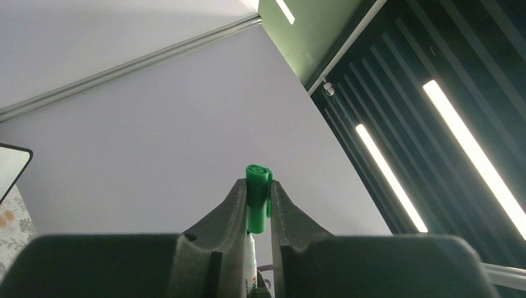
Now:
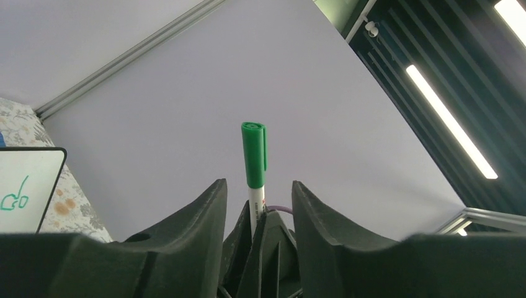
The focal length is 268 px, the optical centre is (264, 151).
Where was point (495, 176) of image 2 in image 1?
[426, 230]
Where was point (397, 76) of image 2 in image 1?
[348, 132]
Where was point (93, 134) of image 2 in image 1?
[50, 146]
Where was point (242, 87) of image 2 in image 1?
[212, 121]
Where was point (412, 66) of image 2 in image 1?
[361, 125]
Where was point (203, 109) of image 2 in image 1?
[172, 136]
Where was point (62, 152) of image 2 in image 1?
[28, 154]
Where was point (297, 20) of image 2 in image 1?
[268, 70]
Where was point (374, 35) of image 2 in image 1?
[331, 94]
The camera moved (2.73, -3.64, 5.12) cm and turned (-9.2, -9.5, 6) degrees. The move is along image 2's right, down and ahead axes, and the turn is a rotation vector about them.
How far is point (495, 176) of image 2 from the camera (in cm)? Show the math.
Match in image 1: (426, 230)
Lens distortion: small
Without the rotation = (426, 230) rotated by (9.2, 9.5, -6) degrees = (494, 171)
Disparity in y = 171 - 176 = -5 px, too small to triangulate
Estimated depth ≈ 252.1 cm
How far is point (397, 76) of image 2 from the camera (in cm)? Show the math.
Match in image 1: (348, 132)
Lens distortion: small
Without the rotation = (348, 132) rotated by (9.2, 9.5, -6) degrees = (398, 73)
Disparity in y = 73 - 76 = -3 px, too small to triangulate
Estimated depth ≈ 287.0 cm
